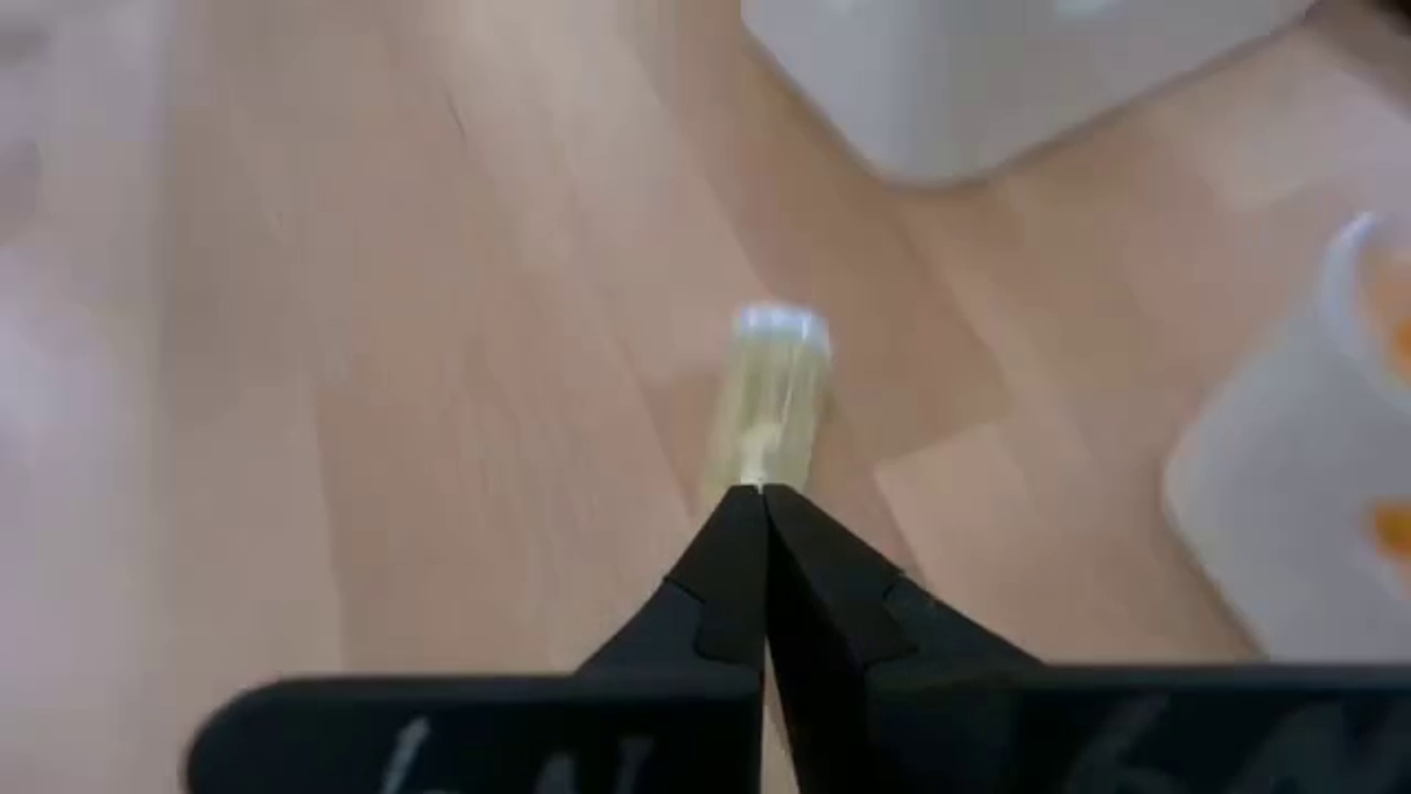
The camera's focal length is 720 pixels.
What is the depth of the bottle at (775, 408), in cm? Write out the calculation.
Actual size ≈ 2.8 cm
Endpoints: (720, 397), (821, 417)
Apparent size = sqrt((821 - 720)^2 + (417 - 397)^2) = 103 px
Distance = focal length * actual size / apparent size = 720 * 2.8 / 103 = 19.6 cm
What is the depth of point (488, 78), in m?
0.274
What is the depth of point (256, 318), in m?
0.231
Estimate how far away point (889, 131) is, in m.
0.213
